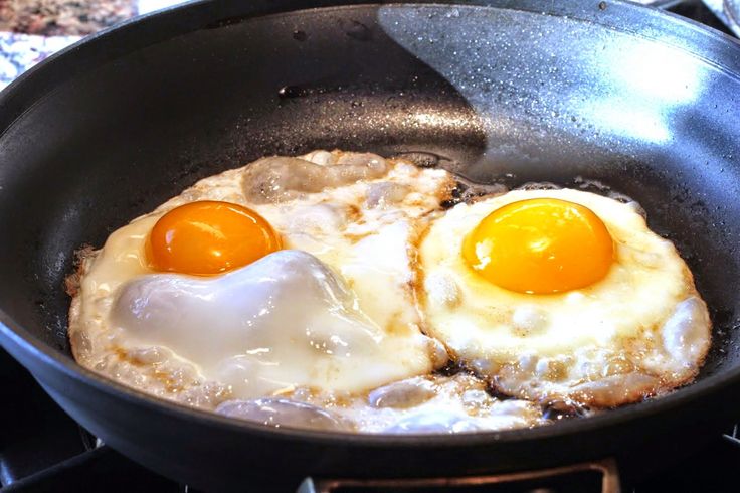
Q1. What distance is the fried egg near (265, 284) from the camera at? (in millimeters) Roughly is fine.
A1. 308 millimetres

Q2. Could you check which is nearer to the camera, the runny yolk near (541, 247) or point (634, 155)?
A2. The runny yolk near (541, 247)

Q3. In this picture, how far from the camera is point (115, 289)? (in millimeters) Roughly is fine.
A3. 322 millimetres

Q4. Need depth of point (515, 166) from the camera. (in millimeters) Roughly is fine.
A4. 384 millimetres

Q5. the depth at point (486, 65)? (in millimeters) Roughly is fine.
A5. 403 millimetres

